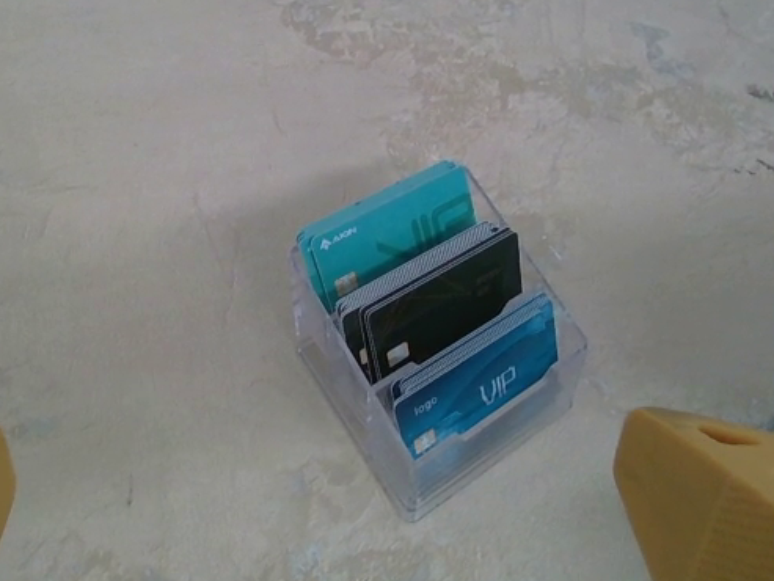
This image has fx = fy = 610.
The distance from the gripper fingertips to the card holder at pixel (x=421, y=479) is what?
18.2 centimetres.

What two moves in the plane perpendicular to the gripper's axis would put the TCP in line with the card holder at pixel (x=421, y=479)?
Right: 4.8 centimetres and down: 13.6 centimetres.

